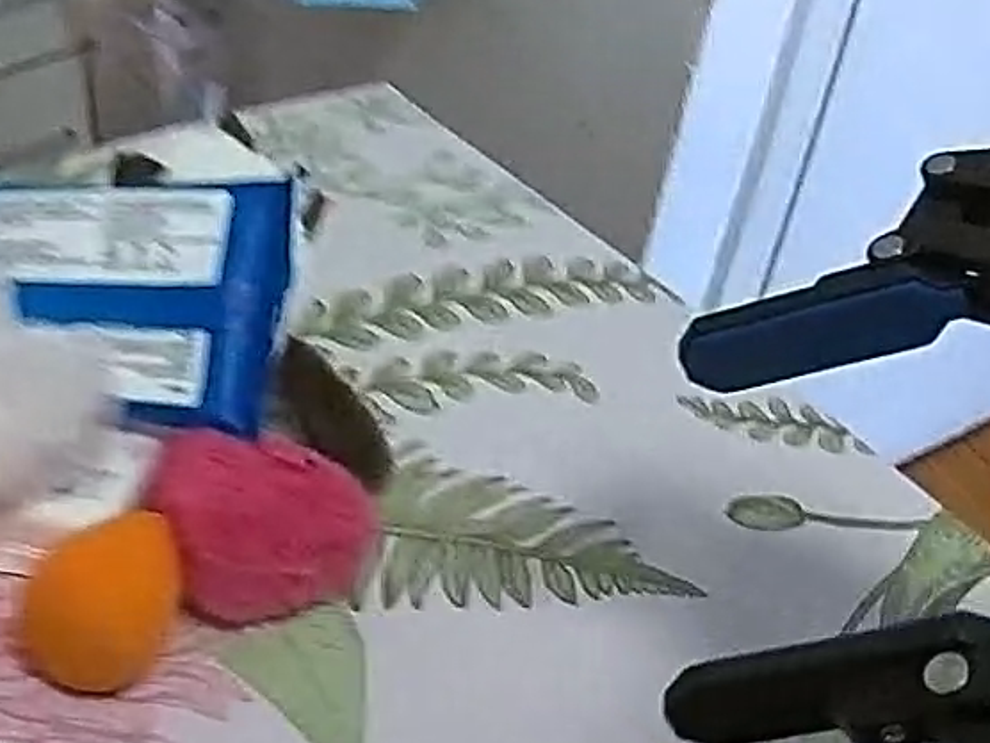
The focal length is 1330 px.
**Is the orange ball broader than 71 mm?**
no

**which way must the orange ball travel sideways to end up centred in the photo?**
right

